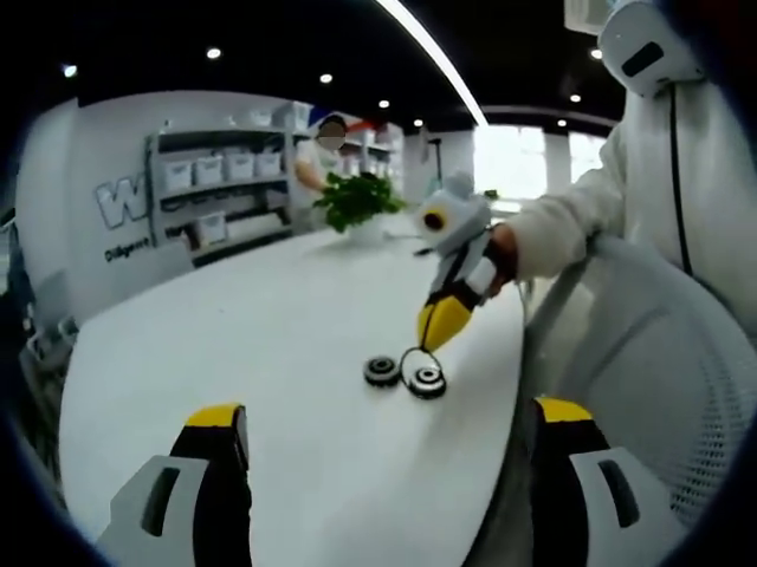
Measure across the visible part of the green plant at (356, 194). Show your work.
True span ≈ 26.9 cm
Edges: (323, 207), (389, 183)
Span in the image = √((389 − 323)² + (207 − 183)²) = 70 px
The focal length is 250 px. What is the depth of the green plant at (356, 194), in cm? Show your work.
Distance = focal length × true span / span in the image = 250 × 26.9 / 70 = 96.1 cm
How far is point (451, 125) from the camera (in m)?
4.535
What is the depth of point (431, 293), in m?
0.261
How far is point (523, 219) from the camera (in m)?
0.271
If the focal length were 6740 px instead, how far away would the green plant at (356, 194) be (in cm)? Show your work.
Distance = focal length × true span / span in the image = 6740 × 26.9 / 70 = 2590.1 cm
